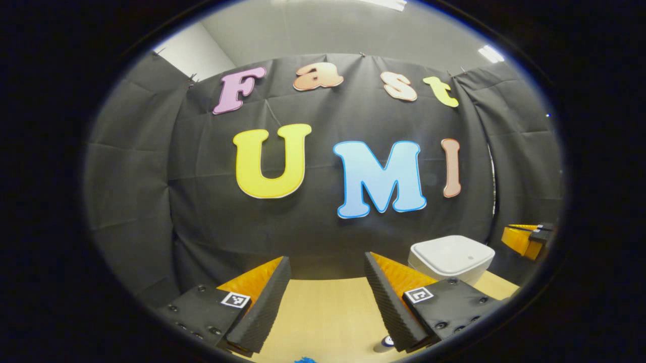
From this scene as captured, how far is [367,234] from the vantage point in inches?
21.55

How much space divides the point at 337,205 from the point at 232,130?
540 millimetres

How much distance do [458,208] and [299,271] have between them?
714 millimetres

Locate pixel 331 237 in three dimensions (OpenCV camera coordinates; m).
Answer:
(0.027, 0.218, 0.551)

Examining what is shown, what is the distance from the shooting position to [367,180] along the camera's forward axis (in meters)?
0.523

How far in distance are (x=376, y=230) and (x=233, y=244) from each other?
0.577 m

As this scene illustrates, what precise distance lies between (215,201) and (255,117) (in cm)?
42.2

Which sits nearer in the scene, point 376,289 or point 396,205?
point 376,289

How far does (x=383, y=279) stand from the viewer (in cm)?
8.7

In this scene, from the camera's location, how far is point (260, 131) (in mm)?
539

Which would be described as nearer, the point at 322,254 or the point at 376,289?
the point at 376,289

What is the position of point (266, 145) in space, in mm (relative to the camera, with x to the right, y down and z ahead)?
(-212, -161, 551)

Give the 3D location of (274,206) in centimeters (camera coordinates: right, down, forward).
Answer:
(-17.6, 8.9, 54.9)

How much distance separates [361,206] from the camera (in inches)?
20.90

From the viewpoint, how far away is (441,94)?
49.6 centimetres

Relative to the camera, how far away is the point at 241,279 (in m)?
0.085

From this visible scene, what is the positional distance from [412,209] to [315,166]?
15.46 inches

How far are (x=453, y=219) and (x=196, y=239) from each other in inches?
46.05

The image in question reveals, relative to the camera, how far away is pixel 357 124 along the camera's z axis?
0.535 meters

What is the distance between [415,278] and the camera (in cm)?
7.9

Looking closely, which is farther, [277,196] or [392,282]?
[277,196]
